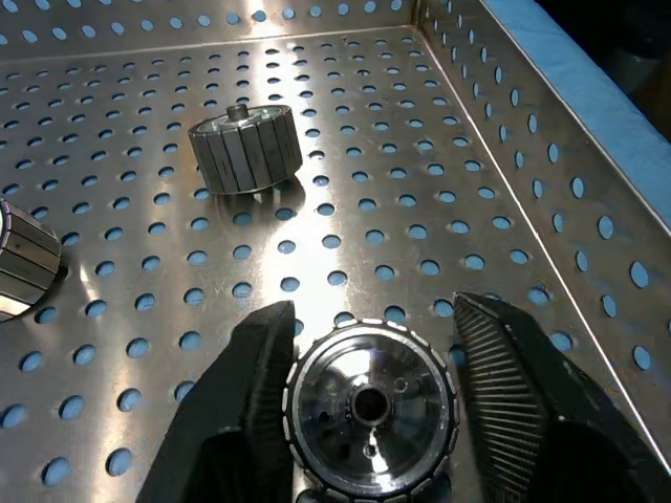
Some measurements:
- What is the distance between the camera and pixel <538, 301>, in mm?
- ~131 millimetres
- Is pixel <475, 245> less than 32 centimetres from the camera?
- Yes
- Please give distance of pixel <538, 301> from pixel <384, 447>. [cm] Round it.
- ~7 centimetres
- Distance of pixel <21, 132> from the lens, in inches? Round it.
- ~8 inches
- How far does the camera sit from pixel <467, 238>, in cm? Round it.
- ~15 centimetres
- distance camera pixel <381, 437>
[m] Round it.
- ~0.09 metres
